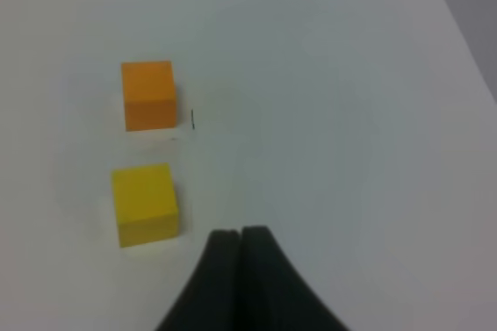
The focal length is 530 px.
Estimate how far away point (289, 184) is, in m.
0.431
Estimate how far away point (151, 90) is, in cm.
41.9
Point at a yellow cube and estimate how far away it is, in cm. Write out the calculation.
Location: (147, 210)
Endpoints: (140, 167), (151, 241)
Apparent span = sqrt((151 - 140)^2 + (241 - 167)^2) = 75 px
Physical span: about 5.3 cm
Depth = focal length * physical span / apparent span = 530 * 5.3 / 75 = 37.5 cm
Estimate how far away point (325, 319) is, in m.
0.081
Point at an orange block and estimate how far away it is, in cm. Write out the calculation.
Location: (148, 84)
Endpoints: (147, 63), (152, 128)
Apparent span = sqrt((152 - 147)^2 + (128 - 63)^2) = 65 px
Physical span: about 5.4 cm
Depth = focal length * physical span / apparent span = 530 * 5.4 / 65 = 44.0 cm
